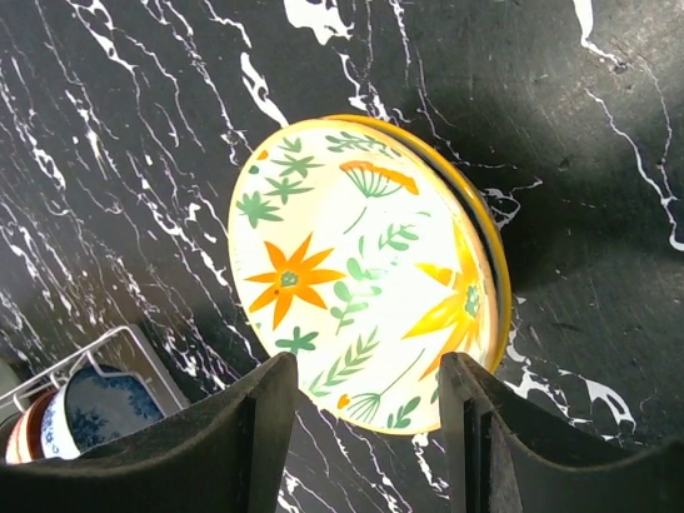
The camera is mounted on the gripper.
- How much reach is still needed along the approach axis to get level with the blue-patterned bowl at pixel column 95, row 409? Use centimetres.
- Roughly 11.7cm ahead of the tips.
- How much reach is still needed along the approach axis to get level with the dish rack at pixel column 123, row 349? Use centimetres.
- Roughly 19.2cm ahead of the tips.
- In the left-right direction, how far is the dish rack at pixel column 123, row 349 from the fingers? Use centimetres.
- Approximately 25.3cm left.
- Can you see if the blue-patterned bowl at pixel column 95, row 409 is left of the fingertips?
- yes
